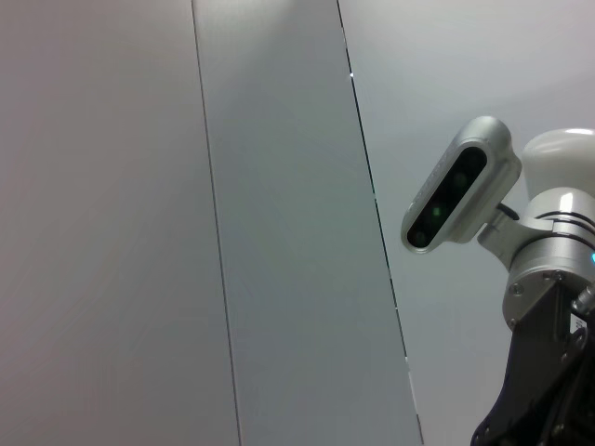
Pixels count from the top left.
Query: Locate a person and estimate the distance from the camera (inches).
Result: person not found
